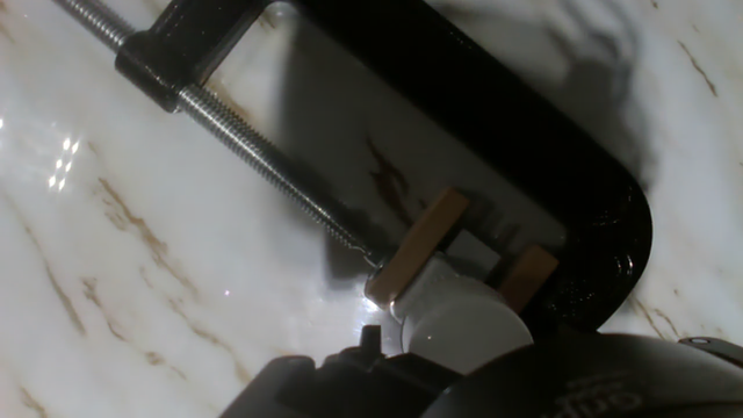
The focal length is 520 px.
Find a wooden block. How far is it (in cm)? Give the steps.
Position in the image: (386, 286)
Opposite edges: (374, 301), (460, 194)
Size in the image = sqrt((460 - 374)^2 + (301 - 194)^2) = 137 px
Real size ≈ 7.3 cm
Depth = focal length * real size / size in the image = 520 * 7.3 / 137 = 27.7 cm
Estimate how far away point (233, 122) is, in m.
0.29
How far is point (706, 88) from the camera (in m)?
0.30
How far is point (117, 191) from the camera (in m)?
0.31
